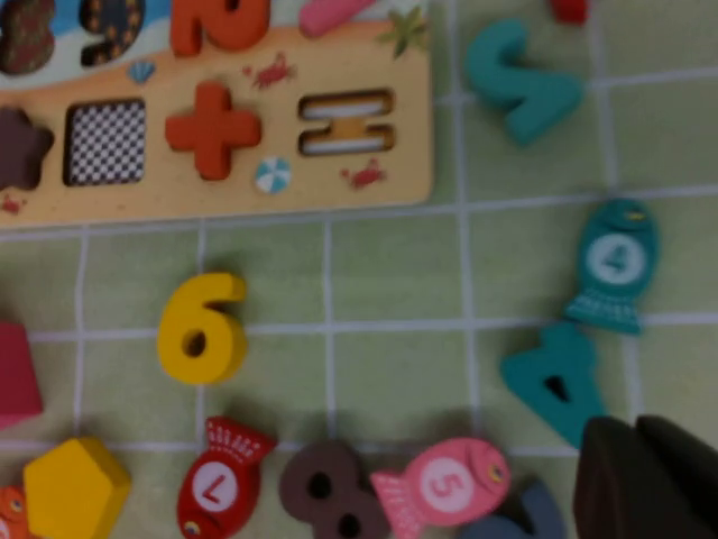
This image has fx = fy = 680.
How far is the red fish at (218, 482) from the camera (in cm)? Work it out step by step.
True span ≈ 2.5 cm
Endpoints: (188, 471), (258, 497)
Apparent span = √((258 − 188)² + (497 − 471)²) = 75 px
Depth = focal length × true span / apparent span = 680 × 2.5 / 75 = 22.7 cm
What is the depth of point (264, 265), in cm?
25.4
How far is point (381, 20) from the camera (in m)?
0.261
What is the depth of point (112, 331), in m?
0.260
